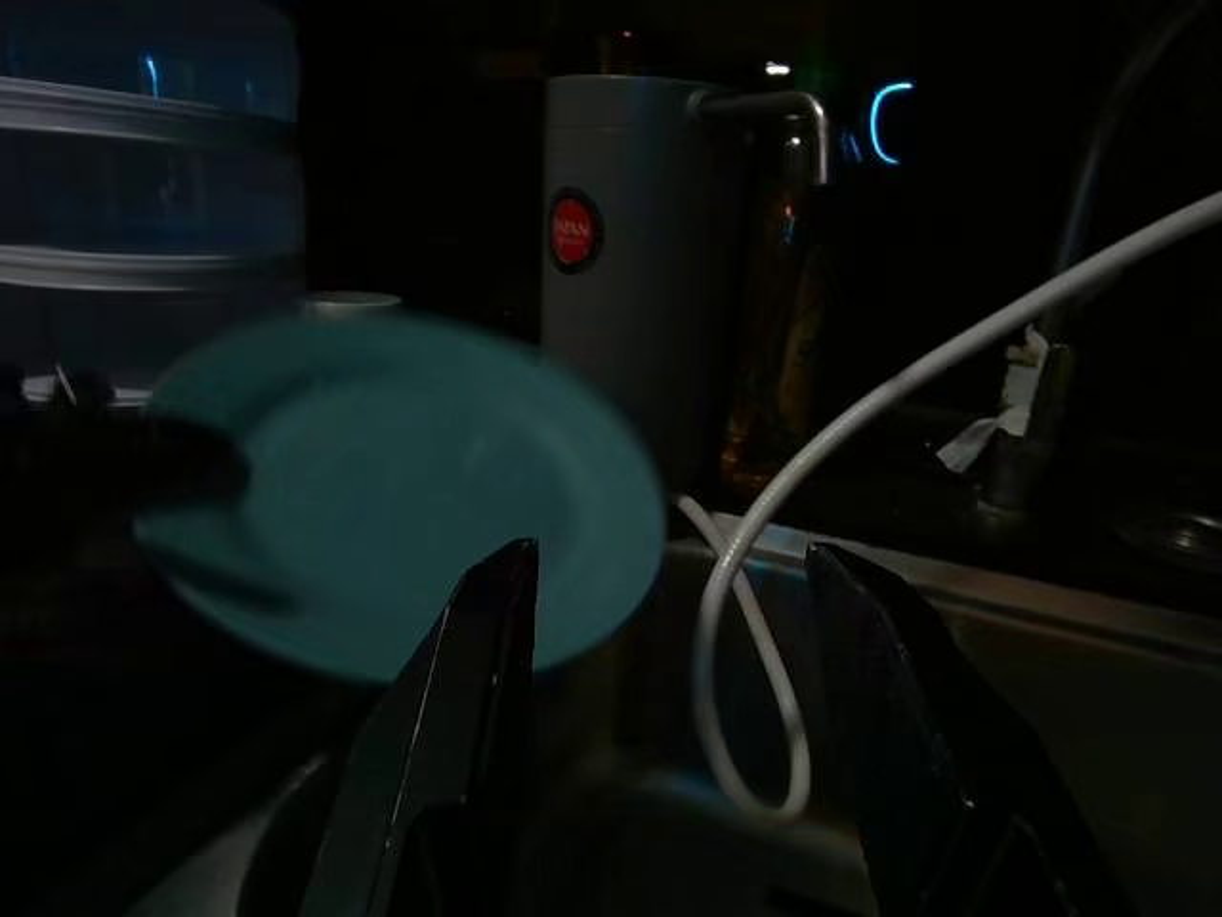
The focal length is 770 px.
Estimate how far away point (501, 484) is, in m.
0.318
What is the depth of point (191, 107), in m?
0.504
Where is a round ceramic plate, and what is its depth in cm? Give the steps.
Pixel: (409, 444)
Endpoints: (208, 505), (660, 491)
Span in pixels = √((660 - 208)² + (505 - 491)²) = 452 px
Actual span ≈ 16.9 cm
Distance from the camera = focal length · actual span / span in pixels = 770 · 16.9 / 452 = 28.8 cm
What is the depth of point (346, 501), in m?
0.294
